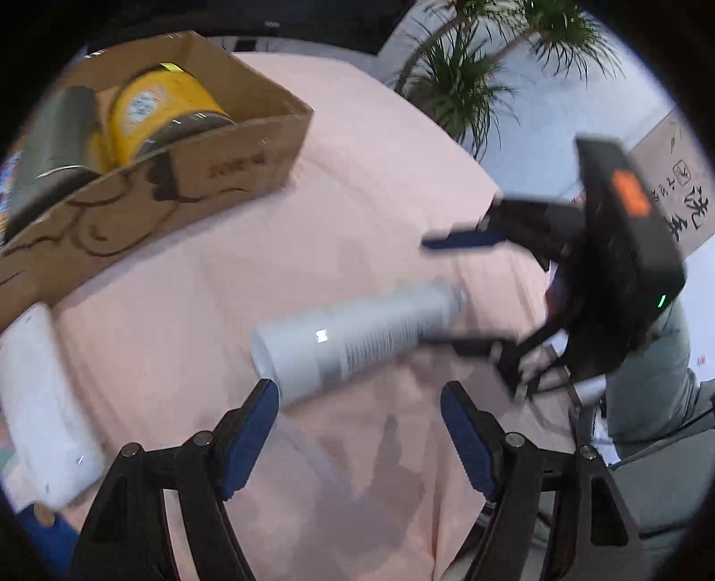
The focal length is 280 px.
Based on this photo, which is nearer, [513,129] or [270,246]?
[270,246]

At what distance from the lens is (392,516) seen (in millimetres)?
132

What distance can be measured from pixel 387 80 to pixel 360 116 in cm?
107.2

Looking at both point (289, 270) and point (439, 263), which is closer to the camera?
point (289, 270)

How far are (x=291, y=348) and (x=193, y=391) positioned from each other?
5.8 centimetres

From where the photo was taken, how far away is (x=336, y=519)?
0.391 feet

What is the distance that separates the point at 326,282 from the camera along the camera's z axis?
0.19m

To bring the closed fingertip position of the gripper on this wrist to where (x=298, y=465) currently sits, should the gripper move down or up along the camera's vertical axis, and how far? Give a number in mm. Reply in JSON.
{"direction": "down", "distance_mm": 51}

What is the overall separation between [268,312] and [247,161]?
0.10m

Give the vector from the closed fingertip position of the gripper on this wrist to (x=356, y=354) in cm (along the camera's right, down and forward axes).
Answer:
(0.0, -0.7, 1.7)

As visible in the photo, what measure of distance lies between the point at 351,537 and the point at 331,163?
0.32 m

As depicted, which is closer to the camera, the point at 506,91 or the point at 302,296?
the point at 302,296

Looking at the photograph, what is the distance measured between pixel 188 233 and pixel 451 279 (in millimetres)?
232

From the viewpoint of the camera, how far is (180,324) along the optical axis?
12.9 centimetres

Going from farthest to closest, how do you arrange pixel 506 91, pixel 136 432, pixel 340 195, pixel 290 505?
pixel 506 91 → pixel 340 195 → pixel 290 505 → pixel 136 432

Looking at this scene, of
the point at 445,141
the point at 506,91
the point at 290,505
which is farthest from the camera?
the point at 506,91

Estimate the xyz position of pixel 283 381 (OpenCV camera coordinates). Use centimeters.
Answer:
(-3.6, 3.7, 12.7)

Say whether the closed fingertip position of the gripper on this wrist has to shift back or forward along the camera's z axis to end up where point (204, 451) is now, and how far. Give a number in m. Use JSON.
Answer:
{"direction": "back", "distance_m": 0.068}

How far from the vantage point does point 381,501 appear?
0.442 ft

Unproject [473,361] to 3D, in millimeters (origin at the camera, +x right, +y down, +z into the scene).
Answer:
(104, 51, 226)

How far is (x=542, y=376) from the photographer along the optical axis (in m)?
0.16

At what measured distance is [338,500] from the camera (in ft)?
0.41

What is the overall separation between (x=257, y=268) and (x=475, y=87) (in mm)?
1223

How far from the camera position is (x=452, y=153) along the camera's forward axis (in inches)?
18.74

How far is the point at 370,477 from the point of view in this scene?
5.51 inches

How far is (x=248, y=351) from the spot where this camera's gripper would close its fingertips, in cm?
6.1

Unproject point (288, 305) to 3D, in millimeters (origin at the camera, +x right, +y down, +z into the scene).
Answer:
(-42, 1, 168)
